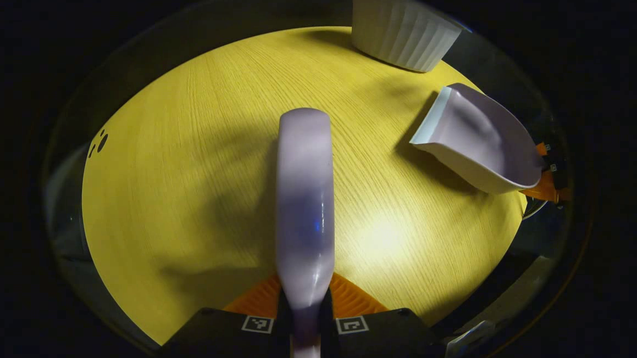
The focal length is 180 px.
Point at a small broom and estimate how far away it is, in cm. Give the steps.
Position in the image: (304, 197)
Endpoints: (276, 248), (334, 248)
Size in pixels = 334 - 276 = 58 px
Actual size ≈ 3.7 cm
Depth = focal length * actual size / size in pixels = 180 * 3.7 / 58 = 11.5 cm
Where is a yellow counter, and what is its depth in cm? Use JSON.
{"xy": [182, 175], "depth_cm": 14.7}
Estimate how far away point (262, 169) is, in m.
0.152
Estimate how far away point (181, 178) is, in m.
0.147
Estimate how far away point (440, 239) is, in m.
0.140
